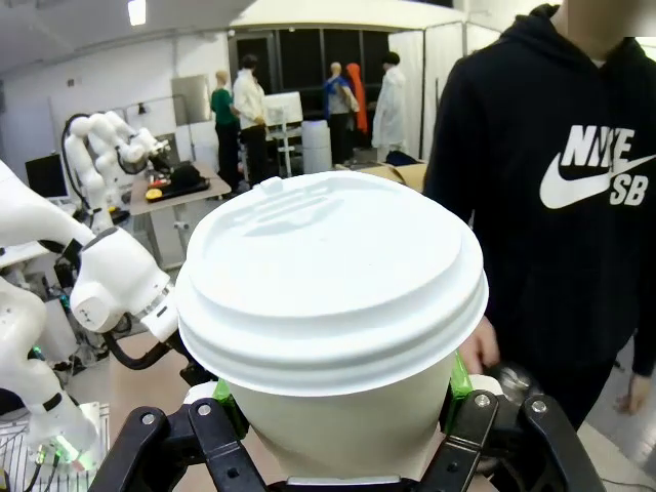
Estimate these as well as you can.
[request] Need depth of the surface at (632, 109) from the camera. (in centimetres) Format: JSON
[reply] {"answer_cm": 32.1}
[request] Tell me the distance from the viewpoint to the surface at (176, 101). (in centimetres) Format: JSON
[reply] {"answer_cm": 546.7}
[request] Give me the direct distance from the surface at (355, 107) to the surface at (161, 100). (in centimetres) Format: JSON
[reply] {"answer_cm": 314.9}
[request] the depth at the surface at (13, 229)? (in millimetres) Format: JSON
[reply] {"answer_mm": 455}
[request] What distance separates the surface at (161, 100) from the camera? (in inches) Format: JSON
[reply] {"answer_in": 209.7}
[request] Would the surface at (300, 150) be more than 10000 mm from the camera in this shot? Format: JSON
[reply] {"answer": false}
